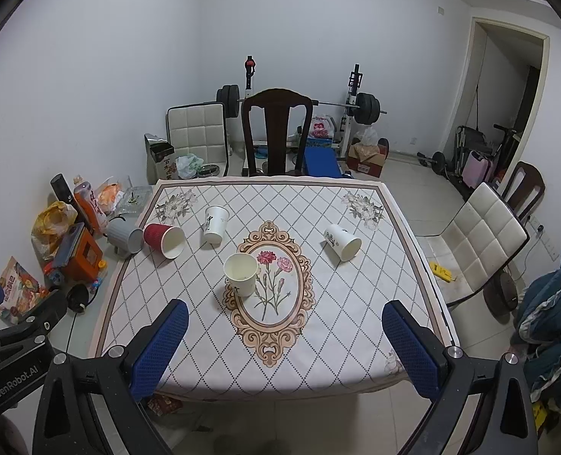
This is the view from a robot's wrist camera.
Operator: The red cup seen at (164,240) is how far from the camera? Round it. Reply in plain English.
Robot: From the lens, the red cup seen at (164,240) is about 21 in away.
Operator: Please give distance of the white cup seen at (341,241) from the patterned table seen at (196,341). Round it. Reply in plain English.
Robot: Between the white cup seen at (341,241) and the patterned table seen at (196,341), the distance is 16 in.
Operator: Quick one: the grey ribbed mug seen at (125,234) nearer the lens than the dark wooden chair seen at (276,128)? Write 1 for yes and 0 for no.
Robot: 1
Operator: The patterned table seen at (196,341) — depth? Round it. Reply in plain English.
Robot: From the viewpoint of this photo, the patterned table seen at (196,341) is 17 in away.
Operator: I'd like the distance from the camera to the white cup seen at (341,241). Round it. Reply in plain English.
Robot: Measured from the camera, the white cup seen at (341,241) is 22 in away.
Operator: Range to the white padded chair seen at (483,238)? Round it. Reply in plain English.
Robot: The distance between the camera and the white padded chair seen at (483,238) comes out to 31 in.
